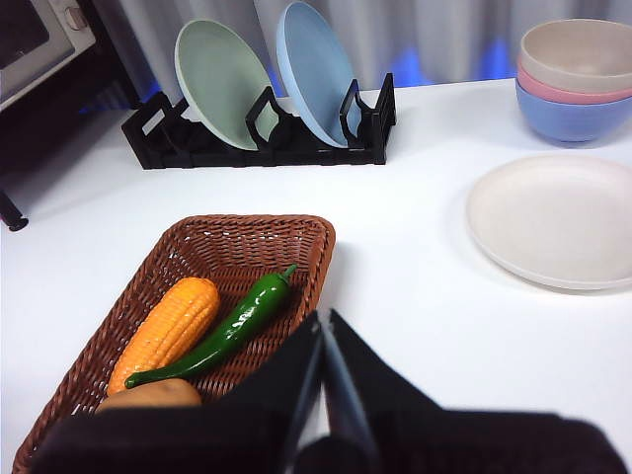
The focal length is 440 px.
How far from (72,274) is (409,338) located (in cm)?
42.6

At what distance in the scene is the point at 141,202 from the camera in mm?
654

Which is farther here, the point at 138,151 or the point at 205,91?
the point at 138,151

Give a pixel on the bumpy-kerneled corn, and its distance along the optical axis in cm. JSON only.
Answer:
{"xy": [169, 331], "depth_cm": 39.2}

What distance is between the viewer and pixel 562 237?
0.46 m

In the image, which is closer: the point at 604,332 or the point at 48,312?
the point at 604,332

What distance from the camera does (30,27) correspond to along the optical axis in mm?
677

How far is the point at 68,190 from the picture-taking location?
71.7 centimetres

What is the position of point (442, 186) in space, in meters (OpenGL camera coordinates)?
(0.149, 0.062, -0.558)

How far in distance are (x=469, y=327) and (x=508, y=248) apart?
0.10m

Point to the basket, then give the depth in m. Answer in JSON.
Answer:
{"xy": [248, 259], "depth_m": 0.490}

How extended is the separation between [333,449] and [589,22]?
0.65m

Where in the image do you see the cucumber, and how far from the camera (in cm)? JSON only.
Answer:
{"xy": [232, 331], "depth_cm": 40.1}

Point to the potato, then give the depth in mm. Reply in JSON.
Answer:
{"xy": [149, 396], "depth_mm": 330}

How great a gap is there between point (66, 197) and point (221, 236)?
36.7cm

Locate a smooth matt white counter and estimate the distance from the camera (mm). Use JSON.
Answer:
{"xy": [415, 327], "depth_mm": 416}

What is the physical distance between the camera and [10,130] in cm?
64.8

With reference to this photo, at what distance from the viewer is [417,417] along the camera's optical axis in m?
0.06

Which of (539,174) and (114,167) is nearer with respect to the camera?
(539,174)

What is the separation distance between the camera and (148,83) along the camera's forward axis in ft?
2.92

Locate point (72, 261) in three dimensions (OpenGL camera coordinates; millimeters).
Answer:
(-327, -33, -582)

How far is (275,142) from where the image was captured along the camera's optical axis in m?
0.66
